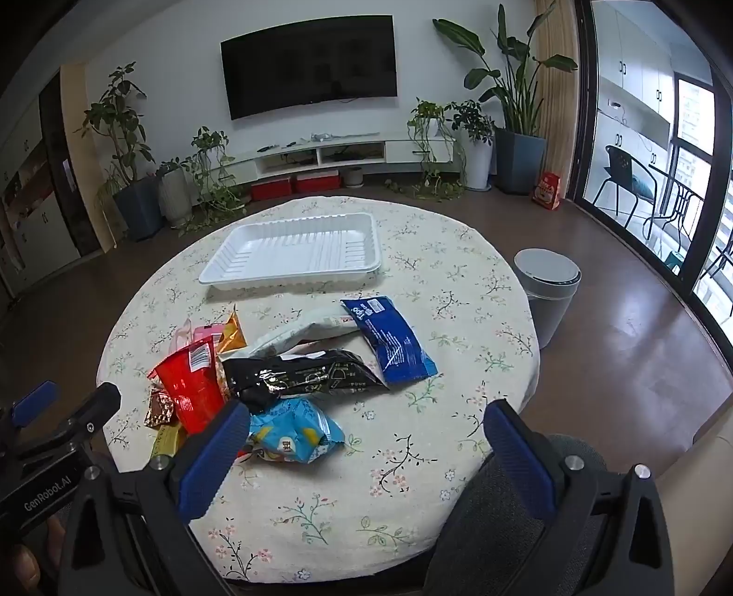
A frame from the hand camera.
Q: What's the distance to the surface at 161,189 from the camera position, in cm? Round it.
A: 178 centimeters
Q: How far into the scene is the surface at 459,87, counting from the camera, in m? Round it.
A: 1.86 meters
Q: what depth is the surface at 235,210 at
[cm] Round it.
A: 200 centimeters
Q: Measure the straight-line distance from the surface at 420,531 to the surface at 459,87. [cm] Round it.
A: 273 centimeters
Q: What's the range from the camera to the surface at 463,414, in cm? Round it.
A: 23 centimeters
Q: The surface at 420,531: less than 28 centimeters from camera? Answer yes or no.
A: Yes
